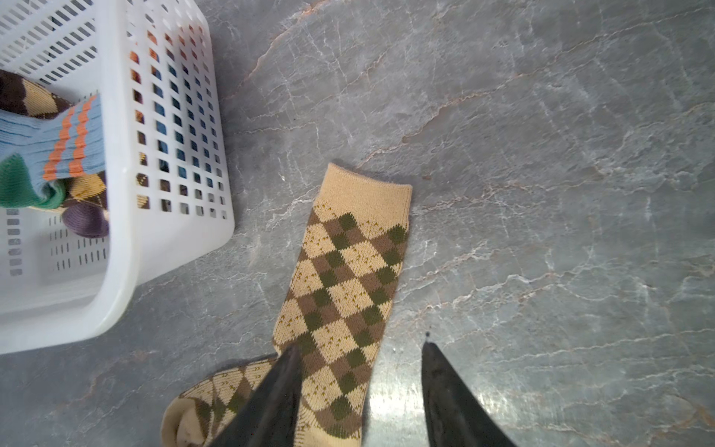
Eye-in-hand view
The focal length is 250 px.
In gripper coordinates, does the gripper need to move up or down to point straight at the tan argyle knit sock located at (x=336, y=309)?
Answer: down
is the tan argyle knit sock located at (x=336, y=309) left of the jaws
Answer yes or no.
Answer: yes
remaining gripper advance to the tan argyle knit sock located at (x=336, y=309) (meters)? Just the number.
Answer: 0.073
